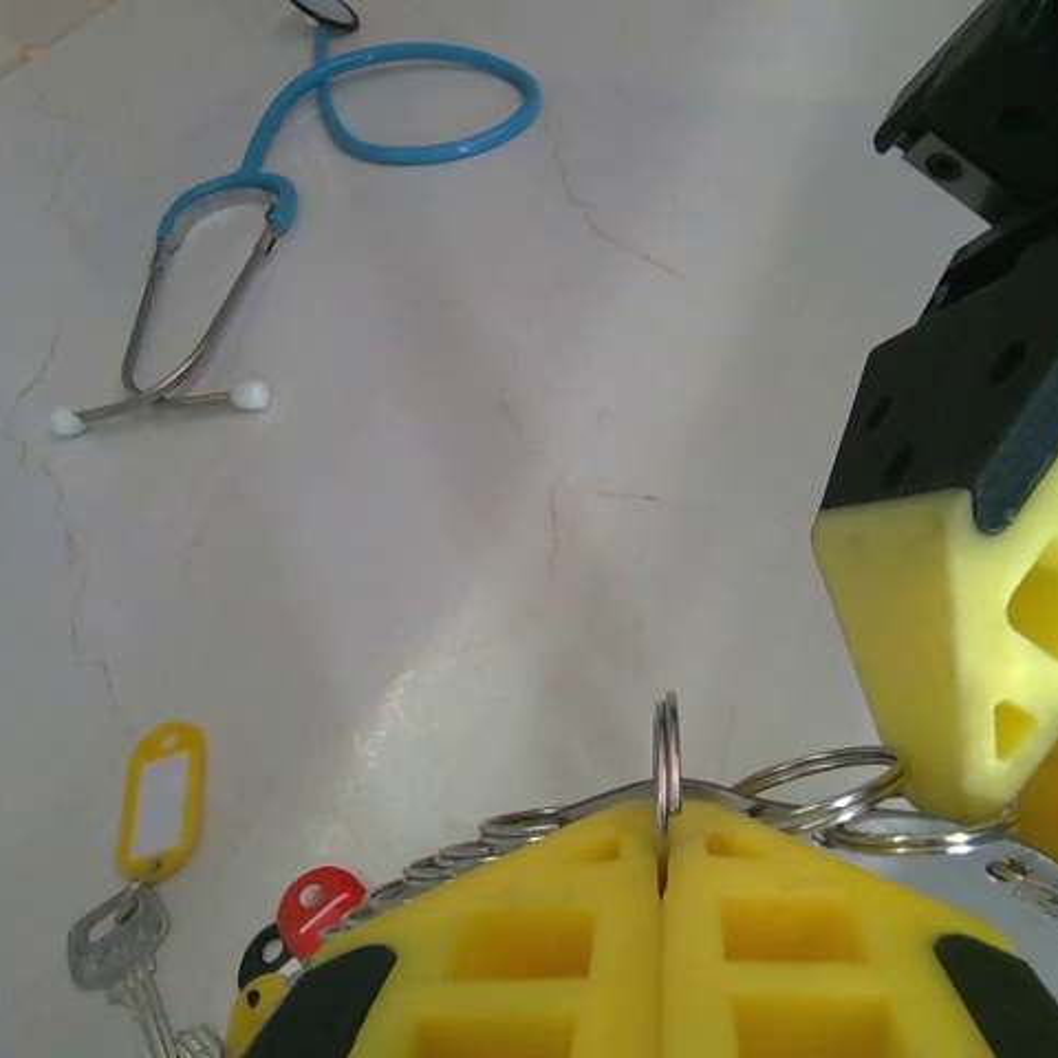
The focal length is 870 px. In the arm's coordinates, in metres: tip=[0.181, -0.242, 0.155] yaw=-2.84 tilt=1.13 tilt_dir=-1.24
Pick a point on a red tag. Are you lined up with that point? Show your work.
Red tag: at (325, 893)
Where the gripper would land if lowered straight down: (713, 1051)
Offset right in the picture: about -0.101 m
Offset up in the picture: about 0.038 m
Picture right, in the arm's axes = (cos(yaw), sin(yaw)) = (cos(-2.84), sin(-2.84)) = (-0.955, -0.297)
Picture up, in the arm's axes = (-sin(yaw), cos(yaw)) = (0.297, -0.955)
Move = offset right * picture right + offset up * picture up = -0.101 * (-0.955, -0.297) + 0.038 * (0.297, -0.955) = (0.108, -0.006) m
Target = tip + move = (0.181, -0.242) + (0.108, -0.006) = (0.289, -0.248) m
Distance to move = sqrt(0.108^2 + (-0.006)^2) = 0.108 m
Lined up (within 0.02 m)? 0.108 >= 0.02, so no
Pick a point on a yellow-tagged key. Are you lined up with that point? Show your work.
Yellow-tagged key: at (157, 838)
Where the gripper would land if lowered straight down: (713, 1051)
Offset right in the picture: about -0.154 m
Offset up in the picture: about 0.053 m
Picture right, in the arm's axes = (cos(yaw), sin(yaw)) = (cos(-2.84), sin(-2.84)) = (-0.955, -0.297)
Picture up, in the arm's axes = (-sin(yaw), cos(yaw)) = (0.297, -0.955)
Move = offset right * picture right + offset up * picture up = -0.154 * (-0.955, -0.297) + 0.053 * (0.297, -0.955) = (0.163, -0.005) m
Target = tip + move = (0.181, -0.242) + (0.163, -0.005) = (0.344, -0.247) m
Distance to move = sqrt(0.163^2 + (-0.005)^2) = 0.163 m
Lined up (within 0.02 m)? 0.163 >= 0.02, so no
